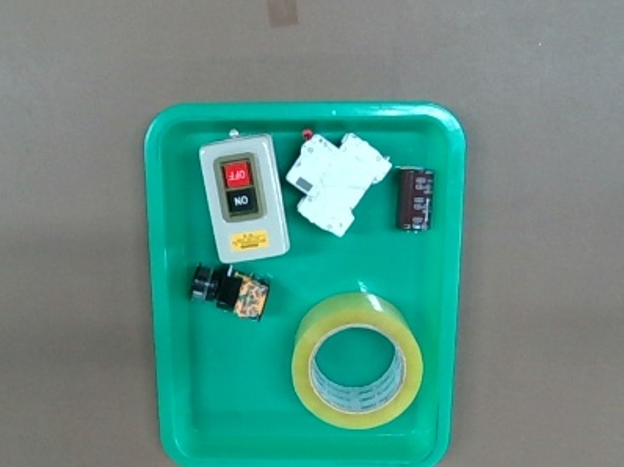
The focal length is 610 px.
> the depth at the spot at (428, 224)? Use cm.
Around 52.1 centimetres
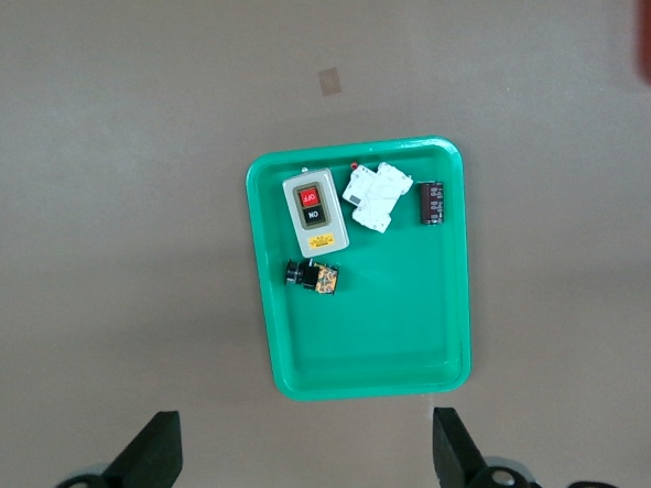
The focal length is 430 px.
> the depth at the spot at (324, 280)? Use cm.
Around 54.6 centimetres
